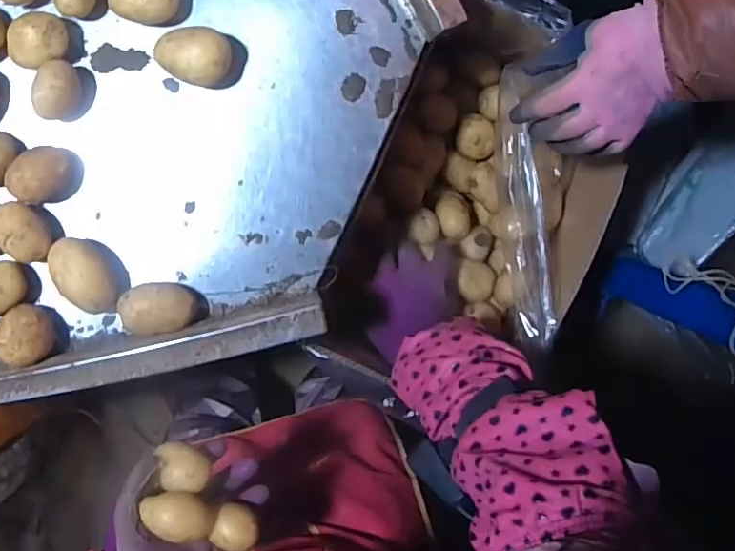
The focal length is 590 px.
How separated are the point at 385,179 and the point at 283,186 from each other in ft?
0.66

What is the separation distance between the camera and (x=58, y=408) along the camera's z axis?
1.21 m

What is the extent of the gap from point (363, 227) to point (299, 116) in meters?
0.21

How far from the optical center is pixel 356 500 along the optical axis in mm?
636

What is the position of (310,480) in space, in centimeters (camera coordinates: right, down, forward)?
(-5.5, 23.5, 64.7)

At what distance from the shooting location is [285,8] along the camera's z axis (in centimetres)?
46.7

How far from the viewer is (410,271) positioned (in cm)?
63.9

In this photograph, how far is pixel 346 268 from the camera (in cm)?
66.9

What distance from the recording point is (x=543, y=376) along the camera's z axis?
1.02m

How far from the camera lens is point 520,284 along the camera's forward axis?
1.993 ft

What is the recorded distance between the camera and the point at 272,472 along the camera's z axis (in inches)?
25.90

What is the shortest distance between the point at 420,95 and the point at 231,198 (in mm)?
301

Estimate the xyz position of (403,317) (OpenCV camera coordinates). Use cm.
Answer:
(3.9, 4.4, 62.2)

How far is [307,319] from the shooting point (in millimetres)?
461

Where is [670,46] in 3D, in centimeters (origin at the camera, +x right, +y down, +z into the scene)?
(24.6, -16.2, 38.6)
